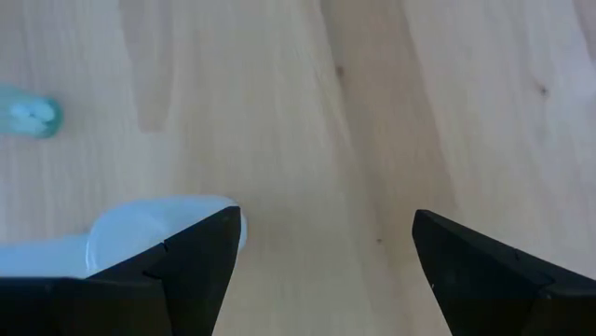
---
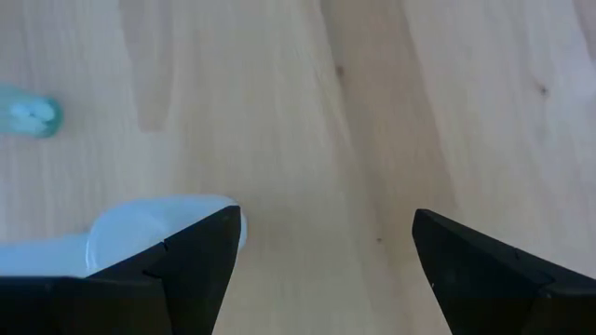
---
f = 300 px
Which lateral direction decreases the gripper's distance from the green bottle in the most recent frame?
left
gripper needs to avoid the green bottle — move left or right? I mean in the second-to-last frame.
right
